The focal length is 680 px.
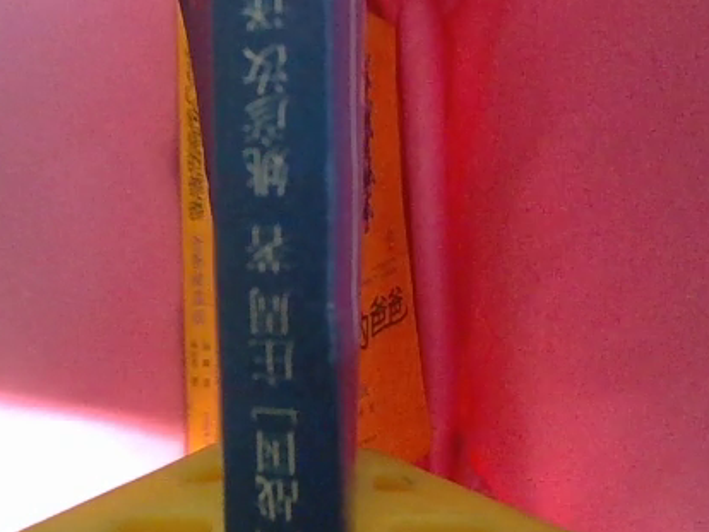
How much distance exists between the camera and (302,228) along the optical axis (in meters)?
0.049

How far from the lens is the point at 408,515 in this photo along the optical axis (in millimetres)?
73

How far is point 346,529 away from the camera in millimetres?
55

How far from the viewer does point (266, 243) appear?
1.94 inches

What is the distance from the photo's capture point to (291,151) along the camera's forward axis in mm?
48

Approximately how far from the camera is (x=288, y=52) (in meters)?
0.047

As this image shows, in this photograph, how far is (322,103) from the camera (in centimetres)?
4.8

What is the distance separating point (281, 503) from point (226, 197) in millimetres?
24

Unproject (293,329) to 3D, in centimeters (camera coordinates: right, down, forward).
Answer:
(-0.5, 0.5, 5.1)

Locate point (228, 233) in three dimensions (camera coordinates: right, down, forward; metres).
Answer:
(-0.009, -0.002, 0.050)

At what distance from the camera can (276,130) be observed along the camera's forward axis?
4.8cm

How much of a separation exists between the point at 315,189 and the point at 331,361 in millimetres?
13

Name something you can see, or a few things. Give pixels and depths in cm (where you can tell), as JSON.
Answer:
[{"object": "blue book", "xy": [271, 161], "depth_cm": 4.8}, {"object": "orange book", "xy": [387, 245]}]
